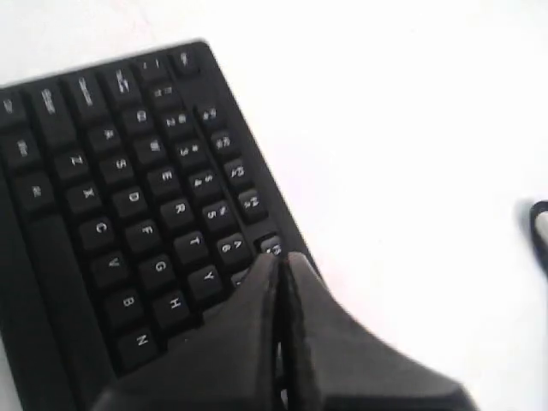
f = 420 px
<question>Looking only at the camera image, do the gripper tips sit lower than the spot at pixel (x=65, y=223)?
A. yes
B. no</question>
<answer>A</answer>
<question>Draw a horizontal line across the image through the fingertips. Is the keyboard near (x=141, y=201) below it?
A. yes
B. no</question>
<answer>B</answer>
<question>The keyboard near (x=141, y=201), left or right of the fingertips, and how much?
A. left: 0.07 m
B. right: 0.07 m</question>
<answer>A</answer>
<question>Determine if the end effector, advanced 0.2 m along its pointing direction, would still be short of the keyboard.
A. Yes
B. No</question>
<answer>B</answer>
